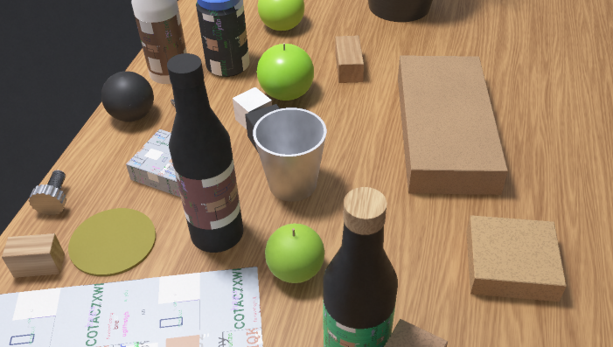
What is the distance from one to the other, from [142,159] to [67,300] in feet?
0.621

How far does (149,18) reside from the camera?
850 mm

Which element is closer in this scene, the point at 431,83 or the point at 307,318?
the point at 307,318

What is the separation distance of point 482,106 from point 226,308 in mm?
411

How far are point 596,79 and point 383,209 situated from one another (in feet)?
2.032

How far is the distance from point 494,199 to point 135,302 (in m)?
0.422

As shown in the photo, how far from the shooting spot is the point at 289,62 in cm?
84.2

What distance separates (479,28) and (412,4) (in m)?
0.115

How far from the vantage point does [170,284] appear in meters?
0.677

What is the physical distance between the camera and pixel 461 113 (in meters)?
0.801

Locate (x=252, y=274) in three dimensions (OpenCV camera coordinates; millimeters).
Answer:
(-58, 109, 683)

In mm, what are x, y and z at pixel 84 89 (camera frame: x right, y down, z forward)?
(-733, -277, 2129)

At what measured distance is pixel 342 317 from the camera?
0.499 meters

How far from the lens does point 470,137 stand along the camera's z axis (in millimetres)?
768

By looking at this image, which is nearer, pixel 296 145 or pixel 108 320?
pixel 108 320

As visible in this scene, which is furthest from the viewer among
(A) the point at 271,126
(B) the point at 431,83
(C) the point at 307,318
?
(B) the point at 431,83

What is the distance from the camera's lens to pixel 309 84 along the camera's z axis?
2.840 ft

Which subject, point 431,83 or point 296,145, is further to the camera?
point 431,83

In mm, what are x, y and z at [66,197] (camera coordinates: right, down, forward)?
(-287, 28, 772)

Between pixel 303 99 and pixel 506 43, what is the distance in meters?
0.341

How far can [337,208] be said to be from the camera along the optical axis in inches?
29.44

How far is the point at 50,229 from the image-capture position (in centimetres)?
73.6

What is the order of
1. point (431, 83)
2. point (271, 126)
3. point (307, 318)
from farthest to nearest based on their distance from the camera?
point (431, 83) → point (271, 126) → point (307, 318)
